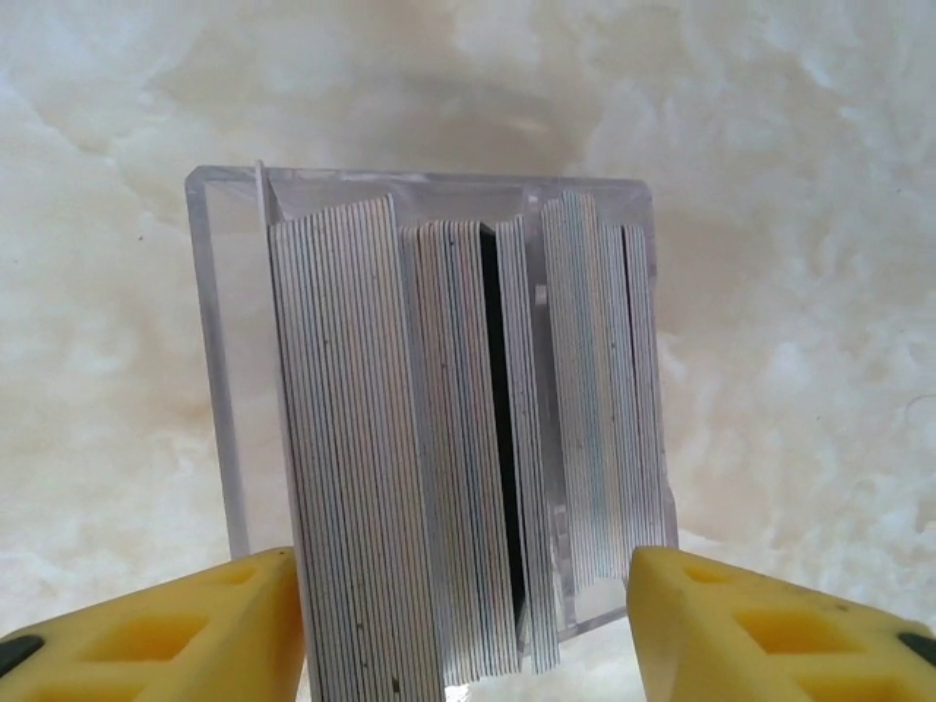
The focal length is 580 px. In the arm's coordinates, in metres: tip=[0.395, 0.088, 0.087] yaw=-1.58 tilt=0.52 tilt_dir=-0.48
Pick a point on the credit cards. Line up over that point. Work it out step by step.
Credit cards: pixel (468, 440)
Going straight down, the gripper lands at: (472, 574)
Offset right in the picture ~ -0.001 m
Offset up in the picture ~ 0.022 m
Picture right, in the arm's axes = (cos(yaw), sin(yaw)) = (cos(-1.58), sin(-1.58)) = (-0.009, -1.000)
Picture up, in the arm's axes = (-sin(yaw), cos(yaw)) = (1.000, -0.009)
Move = offset right * picture right + offset up * picture up = -0.001 * (-0.009, -1.000) + 0.022 * (1.000, -0.009) = (0.022, 0.001) m
New position = tip + move = (0.395, 0.088) + (0.022, 0.001) = (0.417, 0.089) m
Distance to move = sqrt(0.022**2 + 0.001**2) = 0.022 m
Already lined up (within 0.02 m)? 0.022 >= 0.02, so no
